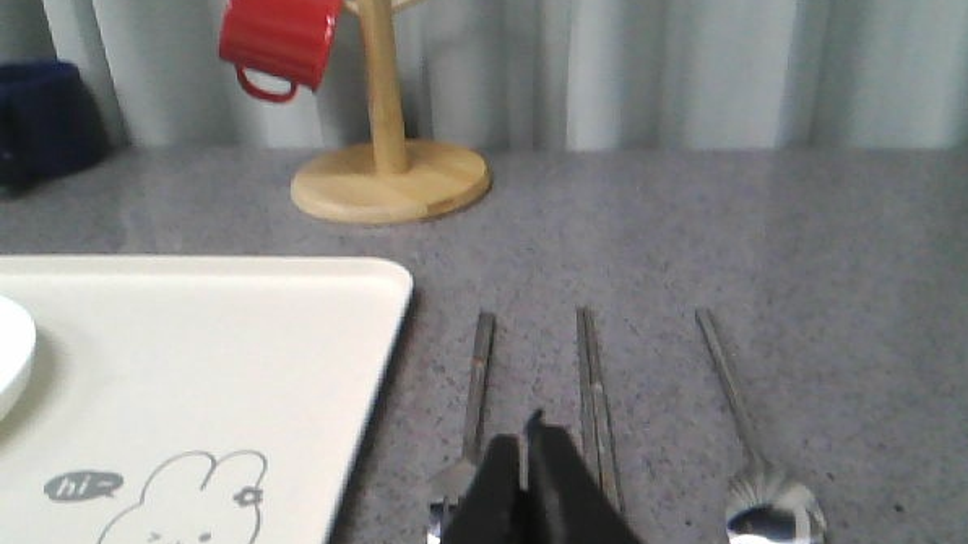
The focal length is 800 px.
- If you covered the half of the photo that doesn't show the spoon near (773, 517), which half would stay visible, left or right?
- right
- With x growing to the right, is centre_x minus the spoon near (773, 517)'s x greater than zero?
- no
